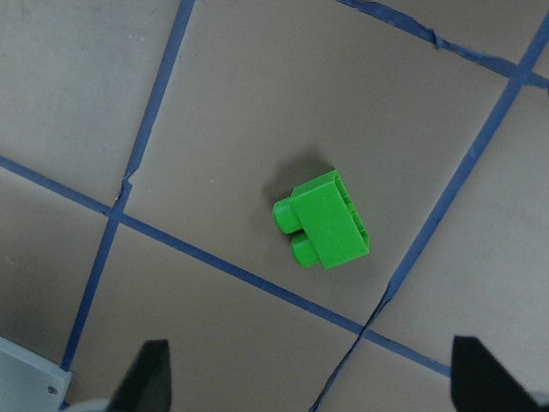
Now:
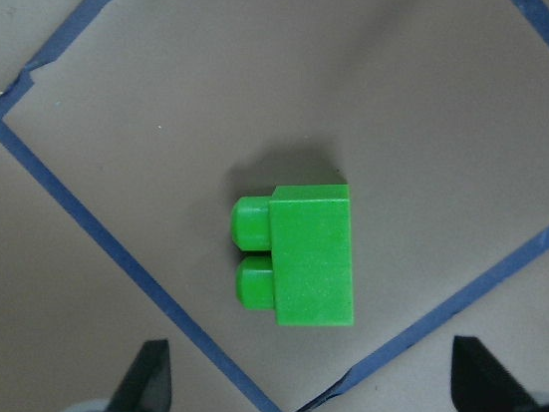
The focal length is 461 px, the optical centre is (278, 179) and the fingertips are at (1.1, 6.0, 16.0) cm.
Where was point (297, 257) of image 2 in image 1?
[318, 226]
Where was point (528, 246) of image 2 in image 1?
[465, 161]
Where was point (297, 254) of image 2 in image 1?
[317, 224]
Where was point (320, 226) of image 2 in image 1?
[324, 203]
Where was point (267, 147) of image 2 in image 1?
[278, 166]
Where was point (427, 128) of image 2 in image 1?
[369, 116]
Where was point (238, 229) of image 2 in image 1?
[280, 223]
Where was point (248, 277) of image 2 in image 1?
[297, 248]
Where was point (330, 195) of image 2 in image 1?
[322, 182]
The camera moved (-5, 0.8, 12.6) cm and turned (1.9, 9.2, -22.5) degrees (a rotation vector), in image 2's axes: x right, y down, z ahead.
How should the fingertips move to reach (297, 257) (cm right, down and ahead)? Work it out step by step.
Same point in image 1: (318, 226)
Lens distortion: small
Corrected for the turn = (318, 226) rotated by (-1.9, -9.2, 22.5) degrees = (222, 239)
Parallax in x = 222 − 297 = -75 px
Pixels from centre = 222 − 278 = -56 px
Depth = (focal length × move right − pixels from centre × move ahead) ÷ parallax = (461 × (-5) − (-56) × 12.6) ÷ (-75) = (-2305 − (-705.6)) ÷ (-75) = -1599.4 ÷ (-75) = 21.3 cm
Right of the camera = (x − centre x) × depth ÷ focal length = (297 − 278) × 21.3 ÷ 461 = 0.9 cm
Down from the camera = (y − centre y) × depth ÷ focal length = (257 − 179) × 21.3 ÷ 461 = 3.6 cm
From the fingertips = (right, down, depth) − fingertips = (0.9, 3.6, 21.3) − (1.1, 6.0, 16.0) = (-0.2, -2.4, 5.3) cm
Between the fingers? no
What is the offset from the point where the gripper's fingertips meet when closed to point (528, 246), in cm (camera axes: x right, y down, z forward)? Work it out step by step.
Same point in image 1: (465, 161)
Lens distortion: small
Corrected for the turn = (465, 161) rotated by (-1.9, -9.2, 22.5) degrees = (376, 232)
Parallax in x = 376 − 528 = -152 px
Pixels from centre = 376 − 278 = 98 px
Depth = (focal length × move right − pixels from centre × move ahead) ÷ parallax = (461 × (-5) − 98 × 12.6) ÷ (-152) = (-2305 − 1234.8) ÷ (-152) = -3539.8 ÷ (-152) = 23.3 cm
Right of the camera = (x − centre x) × depth ÷ focal length = (528 − 278) × 23.3 ÷ 461 = 12.6 cm
Down from the camera = (y − centre y) × depth ÷ focal length = (246 − 179) × 23.3 ÷ 461 = 3.4 cm
From the fingertips = (right, down, depth) − fingertips = (12.6, 3.4, 23.3) − (1.1, 6.0, 16.0) = (11.5, -2.6, 7.3) cm
Between the fingers? no
